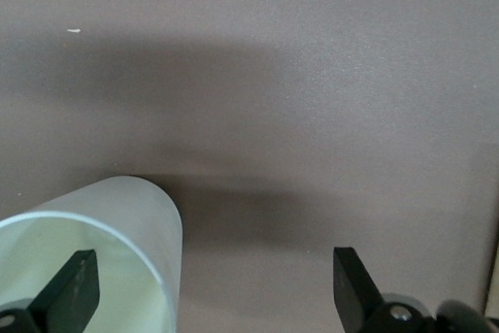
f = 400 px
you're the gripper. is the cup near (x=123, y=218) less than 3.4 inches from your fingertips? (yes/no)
yes
